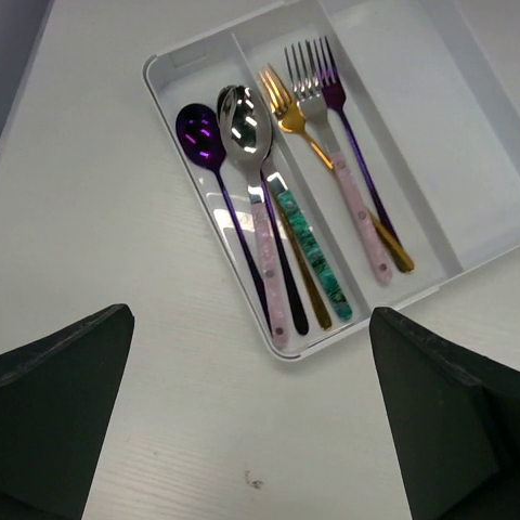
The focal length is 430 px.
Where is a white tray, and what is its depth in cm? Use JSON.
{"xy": [469, 189], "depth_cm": 36.5}
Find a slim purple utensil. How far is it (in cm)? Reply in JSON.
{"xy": [197, 121], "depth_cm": 34.5}
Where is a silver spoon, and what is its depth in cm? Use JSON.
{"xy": [247, 140], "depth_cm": 34.1}
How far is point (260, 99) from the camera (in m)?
0.345
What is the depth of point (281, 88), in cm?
37.0
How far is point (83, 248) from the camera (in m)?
0.360
